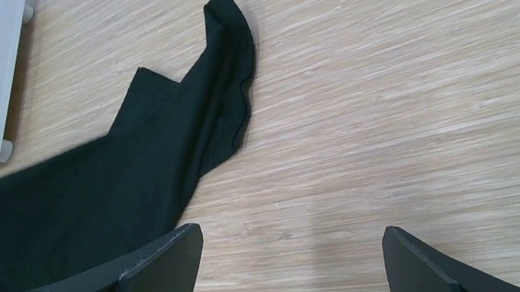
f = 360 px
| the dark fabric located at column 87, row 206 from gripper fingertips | 305mm |
